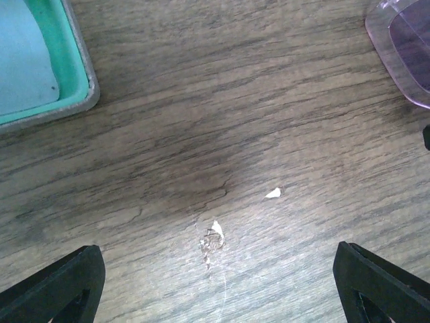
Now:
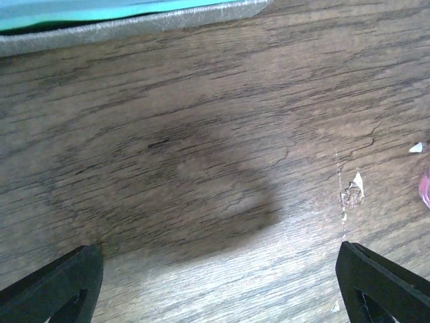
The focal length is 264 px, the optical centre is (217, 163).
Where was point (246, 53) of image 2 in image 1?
[92, 136]
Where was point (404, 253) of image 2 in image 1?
[280, 289]
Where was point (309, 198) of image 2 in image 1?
[168, 247]
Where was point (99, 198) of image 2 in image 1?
out of view
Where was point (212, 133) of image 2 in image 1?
[70, 201]
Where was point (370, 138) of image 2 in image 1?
[223, 190]
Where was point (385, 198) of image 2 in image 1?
[249, 240]
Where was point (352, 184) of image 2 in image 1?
[210, 231]
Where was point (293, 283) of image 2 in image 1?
[165, 321]
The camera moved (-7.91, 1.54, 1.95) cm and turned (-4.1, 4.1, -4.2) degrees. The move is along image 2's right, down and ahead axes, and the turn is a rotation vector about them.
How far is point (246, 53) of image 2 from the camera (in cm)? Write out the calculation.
Same point in image 1: (92, 136)
Lens distortion: small
Corrected for the turn = (92, 136) rotated by (4.1, -4.1, 4.2) degrees = (70, 105)
Disparity in x = 70 - 246 = -176 px
Pixels from centre = 70 - 217 = -147 px
Depth = (focal length · move right - pixels from centre · move ahead) / disparity = (264 · (-7.91) - (-147) · 1.95) / (-176) = (-2088.24 - (-286.65)) / (-176) = -1801.59 / (-176) = 10.2 cm
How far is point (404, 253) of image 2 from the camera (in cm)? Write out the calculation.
Same point in image 1: (280, 289)
Lens distortion: small
Corrected for the turn = (280, 289) rotated by (4.1, -4.1, 4.2) degrees = (250, 268)
Disparity in x = 250 - 404 = -154 px
Pixels from centre = 250 - 217 = 33 px
Depth = (focal length · move right - pixels from centre · move ahead) / disparity = (264 · (-7.91) - 33 · 1.95) / (-154) = (-2088.24 - 64.35) / (-154) = -2152.59 / (-154) = 14.0 cm
